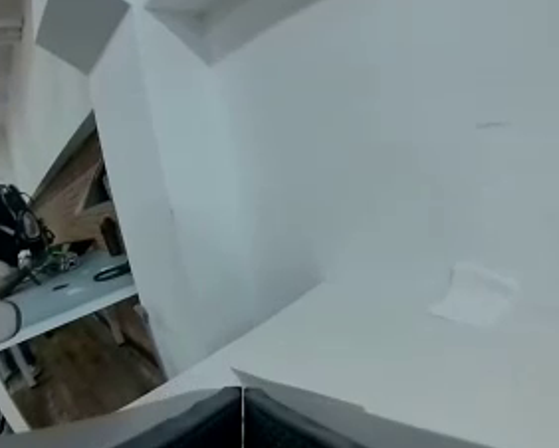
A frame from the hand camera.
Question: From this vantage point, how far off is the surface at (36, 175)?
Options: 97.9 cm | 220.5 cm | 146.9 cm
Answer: 220.5 cm

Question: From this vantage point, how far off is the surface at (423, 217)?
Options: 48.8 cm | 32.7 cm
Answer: 48.8 cm

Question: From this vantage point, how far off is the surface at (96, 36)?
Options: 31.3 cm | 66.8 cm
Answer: 66.8 cm

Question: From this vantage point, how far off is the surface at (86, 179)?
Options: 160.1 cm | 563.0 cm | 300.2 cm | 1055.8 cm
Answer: 160.1 cm

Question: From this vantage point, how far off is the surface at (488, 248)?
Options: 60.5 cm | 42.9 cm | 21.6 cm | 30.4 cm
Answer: 42.9 cm

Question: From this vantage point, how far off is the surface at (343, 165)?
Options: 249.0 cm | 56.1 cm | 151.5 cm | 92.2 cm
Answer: 56.1 cm

